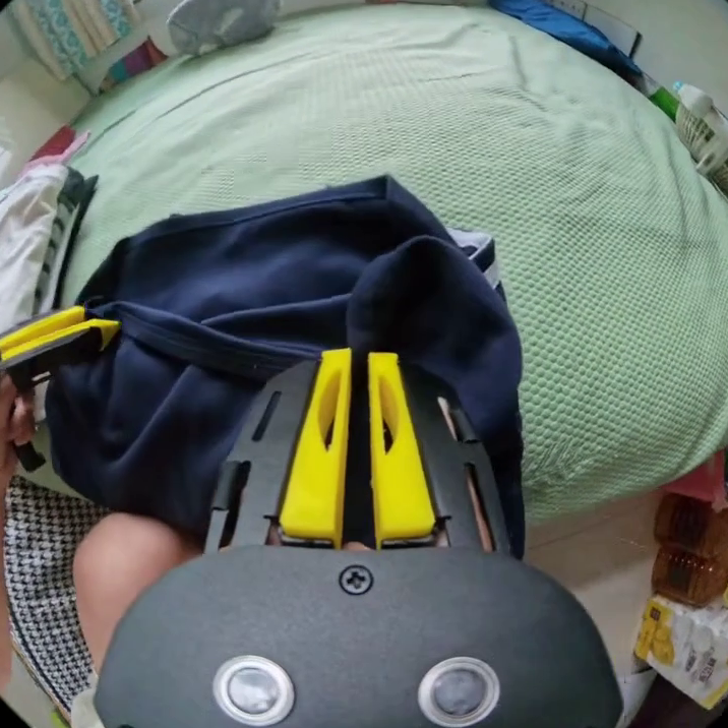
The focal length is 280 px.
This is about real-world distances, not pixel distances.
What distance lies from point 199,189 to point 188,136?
0.17 metres

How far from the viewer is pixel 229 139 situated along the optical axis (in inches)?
11.38

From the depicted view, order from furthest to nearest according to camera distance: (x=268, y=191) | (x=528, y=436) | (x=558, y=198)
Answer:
(x=268, y=191)
(x=558, y=198)
(x=528, y=436)

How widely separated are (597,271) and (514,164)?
0.429ft

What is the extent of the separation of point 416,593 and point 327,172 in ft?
1.01

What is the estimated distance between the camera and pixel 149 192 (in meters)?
0.29

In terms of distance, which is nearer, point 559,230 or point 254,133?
point 559,230

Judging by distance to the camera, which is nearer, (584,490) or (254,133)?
(584,490)

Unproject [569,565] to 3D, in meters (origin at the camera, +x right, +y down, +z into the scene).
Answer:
(0.549, 0.538, 0.518)

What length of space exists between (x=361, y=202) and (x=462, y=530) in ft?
0.68

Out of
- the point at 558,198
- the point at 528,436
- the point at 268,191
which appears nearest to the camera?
the point at 528,436

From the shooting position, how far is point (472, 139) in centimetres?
22.9

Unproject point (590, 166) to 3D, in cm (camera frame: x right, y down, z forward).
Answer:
(26.4, -23.1, 21.8)

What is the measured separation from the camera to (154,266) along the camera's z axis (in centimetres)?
22.9

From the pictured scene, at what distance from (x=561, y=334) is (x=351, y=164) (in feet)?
0.80

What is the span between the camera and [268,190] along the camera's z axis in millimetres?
248

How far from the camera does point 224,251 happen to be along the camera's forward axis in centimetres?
21.9

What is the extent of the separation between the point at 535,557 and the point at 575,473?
606 mm

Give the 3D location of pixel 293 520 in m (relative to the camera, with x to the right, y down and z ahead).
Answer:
(-0.017, 0.037, 0.061)

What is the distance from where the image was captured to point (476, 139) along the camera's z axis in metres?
0.23

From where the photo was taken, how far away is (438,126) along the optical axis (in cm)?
23.8

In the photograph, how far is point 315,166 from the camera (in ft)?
0.81
